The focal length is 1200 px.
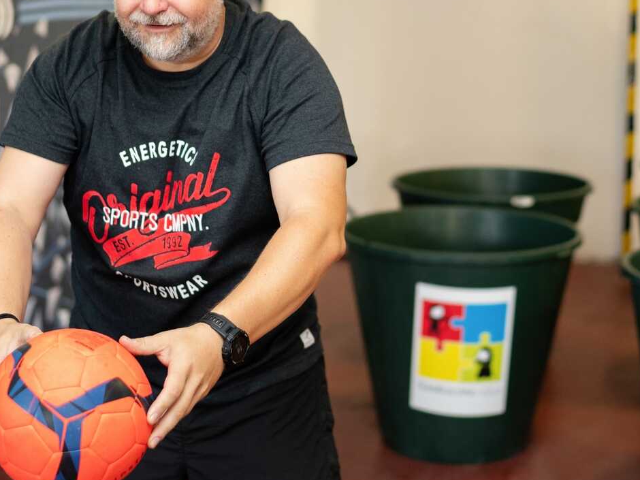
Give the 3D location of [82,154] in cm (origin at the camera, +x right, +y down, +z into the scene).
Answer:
(-42, -15, 214)

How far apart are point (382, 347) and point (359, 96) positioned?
2980 mm

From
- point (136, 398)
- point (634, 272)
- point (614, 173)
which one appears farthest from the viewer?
point (614, 173)

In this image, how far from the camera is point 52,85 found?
2.13m

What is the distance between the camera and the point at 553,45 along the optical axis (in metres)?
6.53

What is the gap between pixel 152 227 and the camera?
6.85 ft

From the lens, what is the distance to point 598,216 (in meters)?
6.67

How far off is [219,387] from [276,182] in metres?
0.41

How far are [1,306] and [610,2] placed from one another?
16.7ft

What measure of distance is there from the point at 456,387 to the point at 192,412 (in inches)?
75.0

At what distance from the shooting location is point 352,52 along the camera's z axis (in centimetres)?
676

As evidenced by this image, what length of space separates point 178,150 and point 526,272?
6.64 feet

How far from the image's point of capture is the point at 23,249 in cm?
208

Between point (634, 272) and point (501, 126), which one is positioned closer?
point (634, 272)

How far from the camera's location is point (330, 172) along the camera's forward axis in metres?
2.01

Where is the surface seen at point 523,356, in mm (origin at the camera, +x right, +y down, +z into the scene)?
(668, 381, 3981)

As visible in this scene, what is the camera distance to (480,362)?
3931 mm

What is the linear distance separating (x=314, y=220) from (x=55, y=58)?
0.58 meters

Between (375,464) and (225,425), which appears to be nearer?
(225,425)

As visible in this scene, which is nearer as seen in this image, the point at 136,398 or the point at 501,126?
the point at 136,398

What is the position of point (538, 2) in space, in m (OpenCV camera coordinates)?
(1.18, -1.28, 6.50)

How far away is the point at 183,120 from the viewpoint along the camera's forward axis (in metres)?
2.07

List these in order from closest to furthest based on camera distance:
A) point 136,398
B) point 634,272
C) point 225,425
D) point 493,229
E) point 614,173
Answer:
point 136,398 → point 225,425 → point 634,272 → point 493,229 → point 614,173
